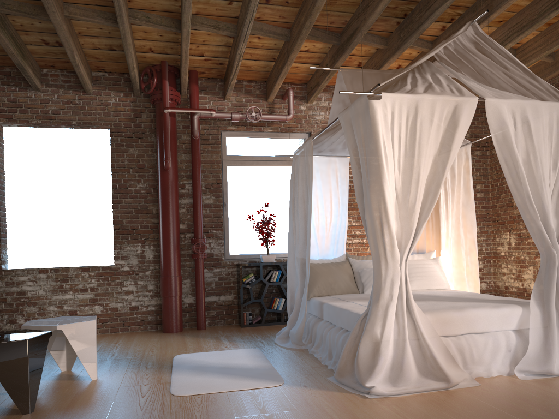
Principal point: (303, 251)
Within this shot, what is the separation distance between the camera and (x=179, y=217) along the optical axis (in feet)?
21.1

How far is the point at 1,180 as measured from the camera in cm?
600

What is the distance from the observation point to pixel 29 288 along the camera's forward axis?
19.6ft

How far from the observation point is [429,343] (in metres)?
3.39

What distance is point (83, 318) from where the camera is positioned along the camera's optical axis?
13.4ft

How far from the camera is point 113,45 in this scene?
217 inches

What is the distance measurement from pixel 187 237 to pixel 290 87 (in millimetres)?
2441

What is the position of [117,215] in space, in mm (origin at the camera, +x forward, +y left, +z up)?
(6239, 2417, 465)

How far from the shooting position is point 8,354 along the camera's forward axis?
307cm

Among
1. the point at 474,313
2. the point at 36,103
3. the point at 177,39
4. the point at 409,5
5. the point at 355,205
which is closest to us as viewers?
the point at 474,313

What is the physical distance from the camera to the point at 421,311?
358cm

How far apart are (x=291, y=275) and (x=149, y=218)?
2.20 meters

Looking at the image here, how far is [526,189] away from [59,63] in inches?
216

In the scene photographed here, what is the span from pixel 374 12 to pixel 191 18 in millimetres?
1855

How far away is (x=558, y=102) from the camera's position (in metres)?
3.76

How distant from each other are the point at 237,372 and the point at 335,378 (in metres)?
0.87

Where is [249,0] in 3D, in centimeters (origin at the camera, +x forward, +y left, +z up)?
(431, 49, 224)

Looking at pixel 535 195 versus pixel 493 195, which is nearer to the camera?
pixel 535 195

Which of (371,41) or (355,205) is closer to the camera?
(371,41)

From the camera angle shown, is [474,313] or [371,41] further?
[371,41]

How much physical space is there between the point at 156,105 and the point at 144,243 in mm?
1786

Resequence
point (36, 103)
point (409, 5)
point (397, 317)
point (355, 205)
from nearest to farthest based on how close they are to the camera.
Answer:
point (397, 317), point (409, 5), point (36, 103), point (355, 205)

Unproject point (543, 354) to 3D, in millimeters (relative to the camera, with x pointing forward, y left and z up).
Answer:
(3630, -1816, -779)
